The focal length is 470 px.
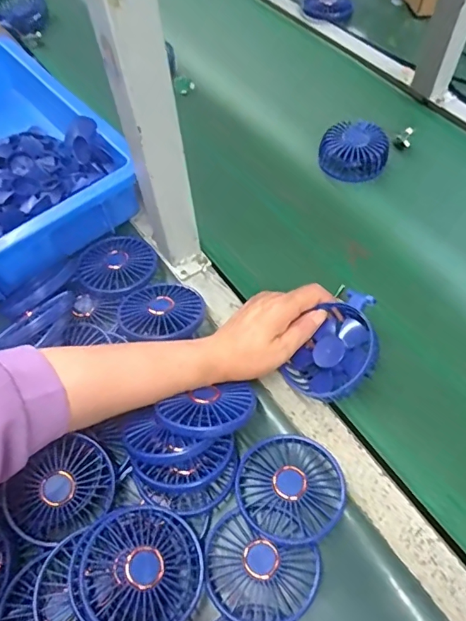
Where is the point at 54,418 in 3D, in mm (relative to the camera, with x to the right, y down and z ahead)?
(-131, 79, 344)

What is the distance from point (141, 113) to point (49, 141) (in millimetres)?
276

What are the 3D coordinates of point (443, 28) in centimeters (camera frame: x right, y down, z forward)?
(26.6, -35.6, 59.2)

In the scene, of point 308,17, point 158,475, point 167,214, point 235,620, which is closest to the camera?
point 235,620

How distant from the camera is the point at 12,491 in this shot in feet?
1.24

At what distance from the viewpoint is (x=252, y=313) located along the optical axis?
426mm

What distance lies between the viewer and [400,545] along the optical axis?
370 mm

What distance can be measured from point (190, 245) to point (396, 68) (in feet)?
1.49

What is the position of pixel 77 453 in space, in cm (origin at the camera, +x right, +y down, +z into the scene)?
(-12.9, 11.9, 39.1)

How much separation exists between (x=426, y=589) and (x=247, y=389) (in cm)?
20.6

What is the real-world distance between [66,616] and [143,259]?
1.089ft

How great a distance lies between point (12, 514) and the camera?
37.5cm

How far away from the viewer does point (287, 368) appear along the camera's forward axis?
1.446 ft

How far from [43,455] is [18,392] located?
0.284 ft

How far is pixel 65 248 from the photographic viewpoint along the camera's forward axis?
524 millimetres

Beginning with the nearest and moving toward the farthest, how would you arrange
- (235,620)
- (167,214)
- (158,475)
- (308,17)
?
(235,620) → (158,475) → (167,214) → (308,17)

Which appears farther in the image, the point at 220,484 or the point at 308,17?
the point at 308,17

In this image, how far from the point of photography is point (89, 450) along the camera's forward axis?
0.39m

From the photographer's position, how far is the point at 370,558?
368mm

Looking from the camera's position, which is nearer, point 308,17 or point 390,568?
point 390,568

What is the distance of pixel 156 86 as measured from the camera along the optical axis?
0.36m

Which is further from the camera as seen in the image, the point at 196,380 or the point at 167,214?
the point at 167,214

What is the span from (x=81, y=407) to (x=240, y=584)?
18.3cm
